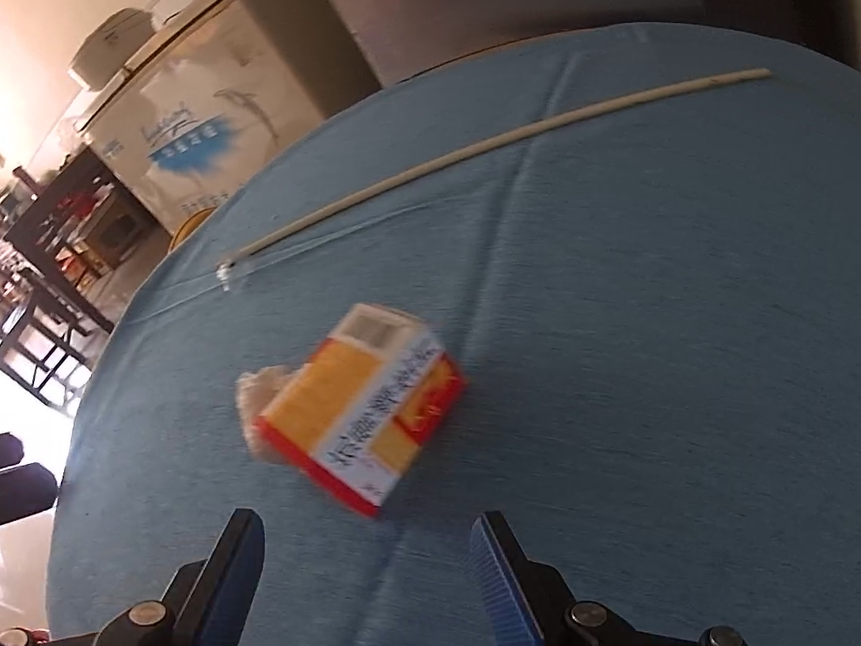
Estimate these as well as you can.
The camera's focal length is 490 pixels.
> With fingers that open to 1.5 inches, is the carton located at (362, 406) too wide for the gripper to close around it? Return JSON.
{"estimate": true}
> Given the location of the tissue located at (255, 398), what camera-frame translation (left/right, up/down, forward/back) would bring the carton located at (362, 406) to it? [inches] No need to be exact. Count right and down and forward as positive. Return JSON.
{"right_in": -2, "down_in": 0, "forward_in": 2}
